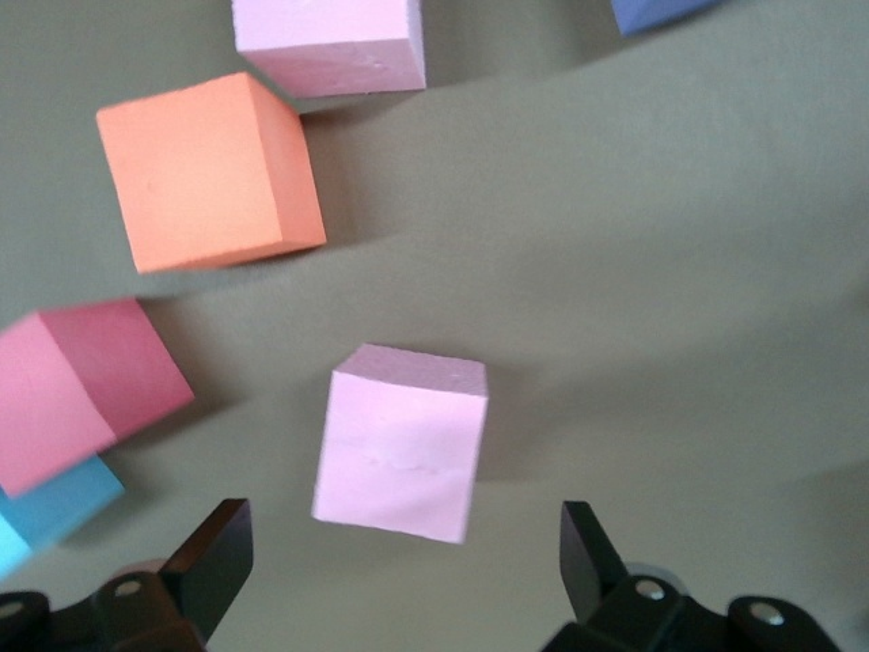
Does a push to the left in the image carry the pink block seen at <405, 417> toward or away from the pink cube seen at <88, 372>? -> Toward.
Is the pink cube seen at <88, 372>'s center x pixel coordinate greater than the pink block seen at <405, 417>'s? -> No.
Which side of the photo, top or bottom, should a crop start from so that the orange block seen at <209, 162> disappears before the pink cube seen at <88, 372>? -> Top.
